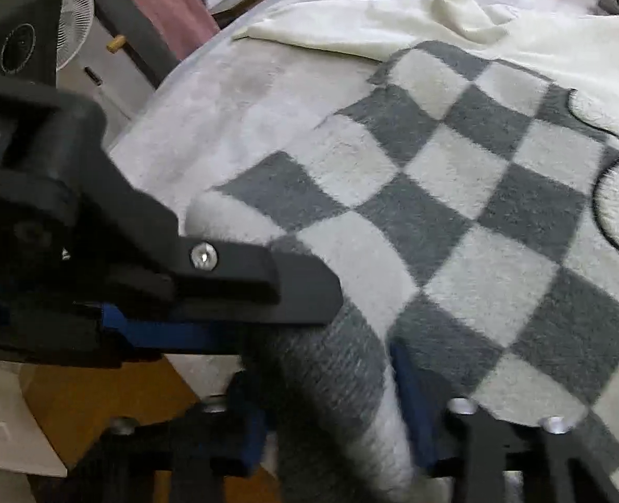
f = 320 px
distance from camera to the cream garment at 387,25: 0.253 m
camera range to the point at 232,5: 1.073 m
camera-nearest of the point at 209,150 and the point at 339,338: the point at 339,338
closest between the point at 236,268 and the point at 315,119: the point at 236,268
